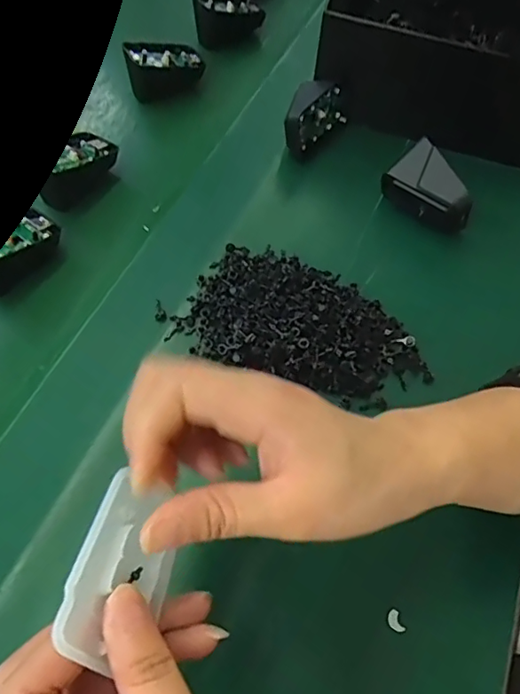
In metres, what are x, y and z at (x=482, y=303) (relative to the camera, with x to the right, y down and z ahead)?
(0.187, -0.036, 0.449)

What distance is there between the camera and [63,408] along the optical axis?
1.087ft

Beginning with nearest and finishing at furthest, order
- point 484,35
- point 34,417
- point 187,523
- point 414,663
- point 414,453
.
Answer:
1. point 187,523
2. point 414,453
3. point 414,663
4. point 34,417
5. point 484,35

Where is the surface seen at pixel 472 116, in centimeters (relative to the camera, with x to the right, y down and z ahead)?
(17.1, -18.5, 42.8)

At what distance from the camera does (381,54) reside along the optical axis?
406mm

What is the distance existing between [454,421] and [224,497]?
0.112m

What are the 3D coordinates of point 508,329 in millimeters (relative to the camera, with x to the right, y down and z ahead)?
(211, -15, 451)

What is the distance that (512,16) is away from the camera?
490mm

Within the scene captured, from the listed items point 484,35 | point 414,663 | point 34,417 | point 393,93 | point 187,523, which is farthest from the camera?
point 484,35

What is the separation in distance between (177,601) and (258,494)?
0.059m

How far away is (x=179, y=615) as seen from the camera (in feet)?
0.686

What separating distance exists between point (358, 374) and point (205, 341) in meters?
0.100

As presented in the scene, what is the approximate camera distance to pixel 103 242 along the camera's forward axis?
40.0 centimetres

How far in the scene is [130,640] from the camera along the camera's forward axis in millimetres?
178

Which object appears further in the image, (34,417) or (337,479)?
(34,417)

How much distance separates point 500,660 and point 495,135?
37.8 cm

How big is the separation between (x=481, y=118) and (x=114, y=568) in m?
0.421

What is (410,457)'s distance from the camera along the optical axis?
0.704 feet

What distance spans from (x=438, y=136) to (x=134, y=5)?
1.061 m

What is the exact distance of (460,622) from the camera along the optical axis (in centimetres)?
28.5

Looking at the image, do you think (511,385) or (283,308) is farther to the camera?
(283,308)

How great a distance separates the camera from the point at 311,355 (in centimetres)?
33.6

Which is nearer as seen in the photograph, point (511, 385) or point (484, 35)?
point (511, 385)
